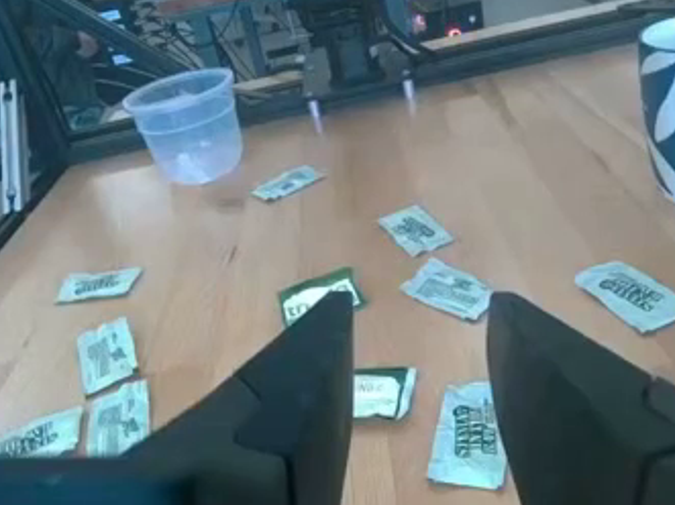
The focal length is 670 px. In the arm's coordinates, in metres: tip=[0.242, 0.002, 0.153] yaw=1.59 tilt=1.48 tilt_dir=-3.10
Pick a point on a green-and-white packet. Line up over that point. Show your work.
Green-and-white packet: pixel (629, 292)
Spot straight below the gripper: below the picture
Gap right in the picture: about 0.105 m
Gap up in the picture: about 0.221 m
Picture right, in the arm's axes = (cos(yaw), sin(yaw)) = (cos(1.59), sin(1.59)) = (-0.019, 1.000)
Picture up, in the arm's axes = (-sin(yaw), cos(yaw)) = (-1.000, -0.019)
Move = gap right * picture right + gap up * picture up = 0.105 * (-0.019, 1.000) + 0.221 * (-1.000, -0.019) = (-0.223, 0.101) m
Goal = tip + move = (0.242, 0.002) + (-0.223, 0.101) = (0.019, 0.103) m
Distance to move = sqrt((-0.223)^2 + 0.101^2) = 0.245 m
Lined up to begin with (within 0.02 m)? 0.245 >= 0.02, so no
